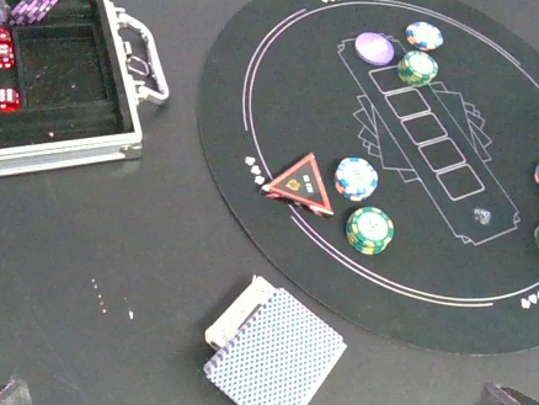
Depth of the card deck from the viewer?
13.7 inches.
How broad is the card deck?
3.5 inches.
